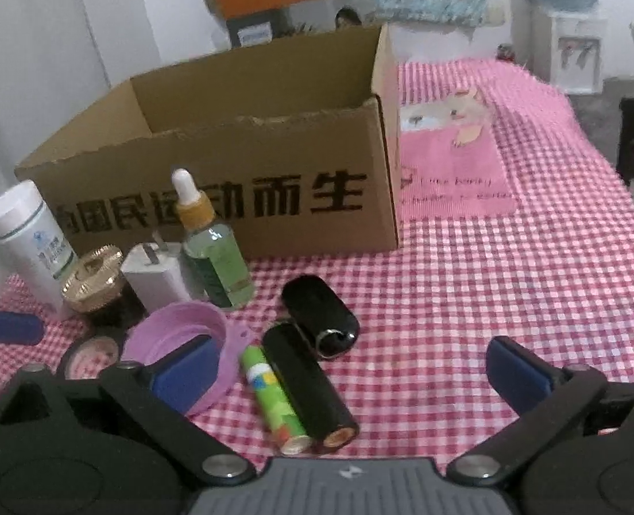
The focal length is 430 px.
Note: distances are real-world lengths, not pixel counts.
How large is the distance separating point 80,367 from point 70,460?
248 mm

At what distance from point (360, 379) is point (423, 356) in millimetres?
40

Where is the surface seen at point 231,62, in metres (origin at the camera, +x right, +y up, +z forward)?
(-0.098, 0.216, 0.440)

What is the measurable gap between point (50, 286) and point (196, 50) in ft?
5.61

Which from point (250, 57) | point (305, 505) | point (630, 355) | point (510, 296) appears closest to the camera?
point (305, 505)

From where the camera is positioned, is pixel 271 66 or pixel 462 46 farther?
pixel 462 46

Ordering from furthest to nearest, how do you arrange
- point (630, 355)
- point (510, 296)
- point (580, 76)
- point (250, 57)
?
1. point (580, 76)
2. point (250, 57)
3. point (510, 296)
4. point (630, 355)

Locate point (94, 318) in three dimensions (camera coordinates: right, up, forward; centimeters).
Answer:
(-16.6, -4.6, 28.9)

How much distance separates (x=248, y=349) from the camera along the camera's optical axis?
247 millimetres

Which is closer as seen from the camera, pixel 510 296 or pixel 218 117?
pixel 510 296

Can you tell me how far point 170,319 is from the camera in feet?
0.89

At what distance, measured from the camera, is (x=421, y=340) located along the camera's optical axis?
254 millimetres

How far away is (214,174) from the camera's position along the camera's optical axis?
275 mm

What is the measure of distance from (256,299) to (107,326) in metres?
0.11

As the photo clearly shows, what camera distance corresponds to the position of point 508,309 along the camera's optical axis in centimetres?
25.5

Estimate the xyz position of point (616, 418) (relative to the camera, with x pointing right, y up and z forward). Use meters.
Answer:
(0.064, -0.036, 0.072)

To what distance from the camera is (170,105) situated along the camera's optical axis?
0.48m

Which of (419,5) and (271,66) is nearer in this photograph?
(271,66)

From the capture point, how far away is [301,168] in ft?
0.86

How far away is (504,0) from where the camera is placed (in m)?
1.45

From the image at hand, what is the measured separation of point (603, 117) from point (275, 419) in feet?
5.84

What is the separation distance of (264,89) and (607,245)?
14.79 inches

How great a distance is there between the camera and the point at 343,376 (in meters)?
0.24
